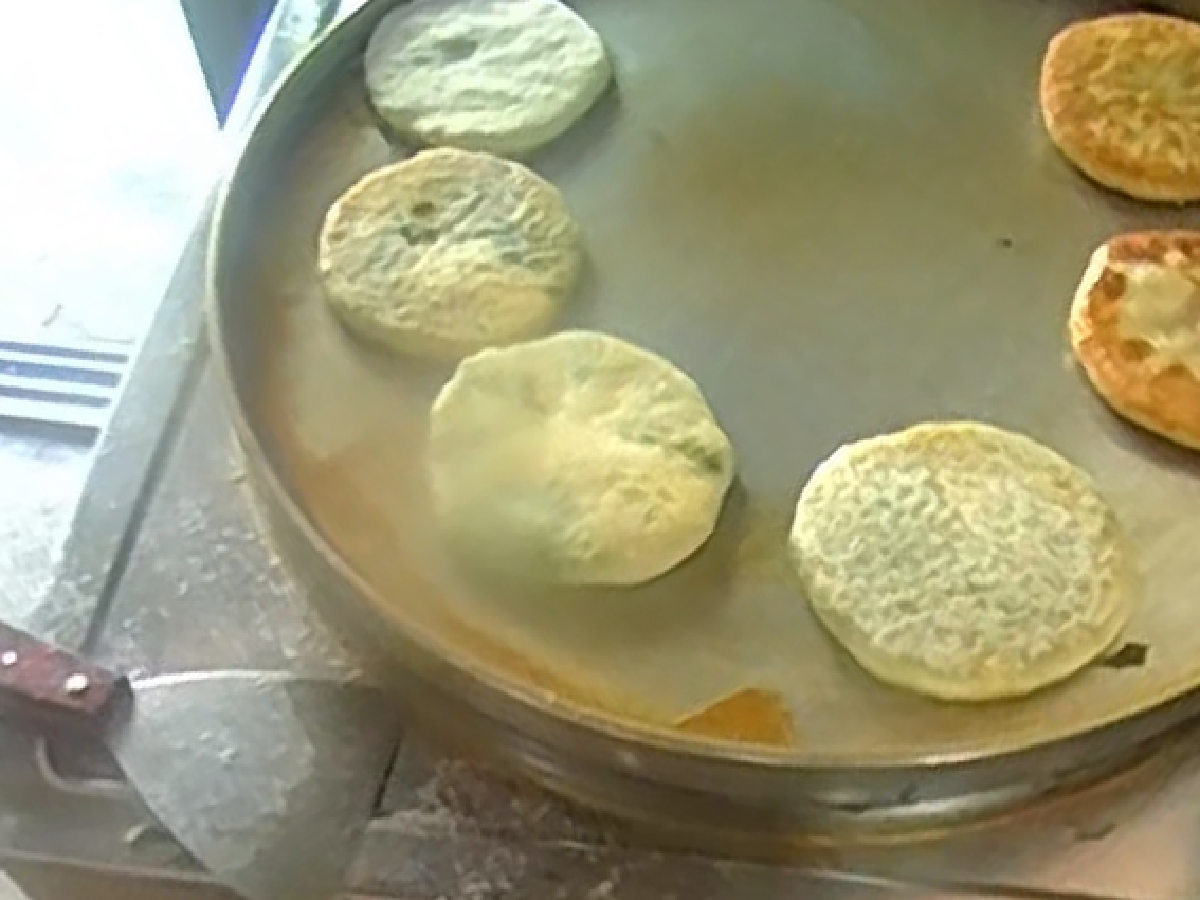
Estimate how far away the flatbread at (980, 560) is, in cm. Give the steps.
Opposite edges: (793, 560), (1126, 560)
Real size ≈ 12.9 cm
Size in the image = 1126 - 793 = 333 px
Focal length ≈ 1520 px
Depth = focal length · real size / size in the image = 1520 · 12.9 / 333 = 58.9 cm
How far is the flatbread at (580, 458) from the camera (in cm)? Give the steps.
Opposite edges: (425, 458), (733, 458)
Real size ≈ 12.7 cm
Size in the image = 733 - 425 = 308 px
Depth = focal length · real size / size in the image = 1520 · 12.7 / 308 = 62.7 cm
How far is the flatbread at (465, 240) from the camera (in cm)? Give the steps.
Opposite edges: (315, 255), (581, 255)
Real size ≈ 12.2 cm
Size in the image = 581 - 315 = 266 px
Depth = focal length · real size / size in the image = 1520 · 12.2 / 266 = 69.7 cm
